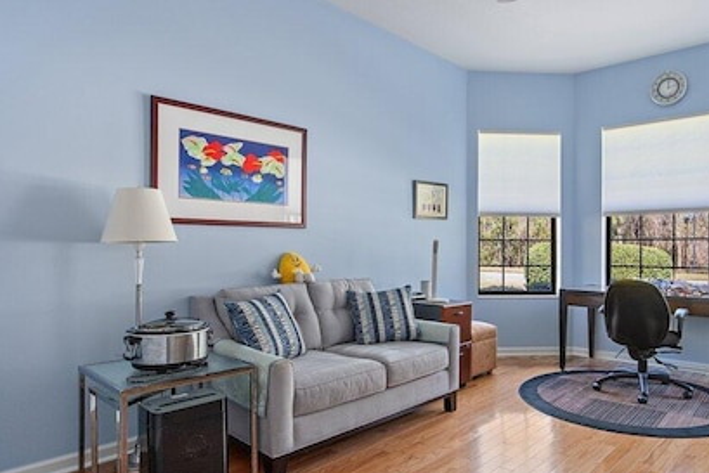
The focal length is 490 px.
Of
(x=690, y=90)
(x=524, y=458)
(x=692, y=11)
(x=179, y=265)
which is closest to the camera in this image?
(x=524, y=458)

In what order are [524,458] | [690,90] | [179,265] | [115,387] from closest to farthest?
[115,387] < [524,458] < [179,265] < [690,90]

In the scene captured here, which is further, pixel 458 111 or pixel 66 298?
pixel 458 111

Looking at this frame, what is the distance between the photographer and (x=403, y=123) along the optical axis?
4.56 m

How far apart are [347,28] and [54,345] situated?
9.91 feet

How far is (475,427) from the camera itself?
3116mm

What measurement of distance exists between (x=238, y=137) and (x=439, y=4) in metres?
1.88

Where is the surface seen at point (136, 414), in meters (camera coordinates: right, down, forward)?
(-1.20, 1.01, 2.89)

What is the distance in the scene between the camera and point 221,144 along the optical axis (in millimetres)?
3321

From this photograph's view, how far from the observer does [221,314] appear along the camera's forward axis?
120 inches

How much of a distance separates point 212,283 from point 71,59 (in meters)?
1.41

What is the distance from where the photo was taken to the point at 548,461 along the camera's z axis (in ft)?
8.34

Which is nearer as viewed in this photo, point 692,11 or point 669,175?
point 692,11

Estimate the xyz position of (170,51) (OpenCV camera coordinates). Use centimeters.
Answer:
(-106, -109, 314)

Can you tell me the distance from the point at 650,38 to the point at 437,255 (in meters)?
2.75

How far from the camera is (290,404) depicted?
247 cm

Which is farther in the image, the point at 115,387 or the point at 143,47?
the point at 143,47

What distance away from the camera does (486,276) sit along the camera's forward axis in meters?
5.22

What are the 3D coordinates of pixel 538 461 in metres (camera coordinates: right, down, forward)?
(1.01, 1.24, 2.55)

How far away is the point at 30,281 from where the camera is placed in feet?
8.67

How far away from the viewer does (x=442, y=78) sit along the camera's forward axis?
4.99 m

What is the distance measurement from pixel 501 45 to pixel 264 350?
3534 millimetres

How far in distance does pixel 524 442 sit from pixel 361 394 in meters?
1.04
